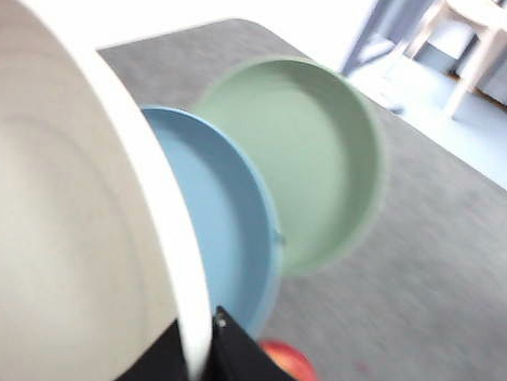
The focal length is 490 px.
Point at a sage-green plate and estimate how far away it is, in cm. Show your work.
Position in the image: (307, 129)
Endpoints: (254, 61), (355, 241)
Size in the image = √((355 - 254)² + (241 - 61)²) = 206 px
Real size ≈ 18.4 cm
Distance = focal length × real size / size in the image = 490 × 18.4 / 206 = 43.8 cm
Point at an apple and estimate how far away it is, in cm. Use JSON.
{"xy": [288, 358], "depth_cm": 36.7}
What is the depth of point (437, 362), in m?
0.492
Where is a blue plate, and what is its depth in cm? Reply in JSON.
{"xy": [228, 199], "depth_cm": 33.6}
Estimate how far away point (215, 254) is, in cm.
34.5
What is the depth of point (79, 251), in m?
0.173
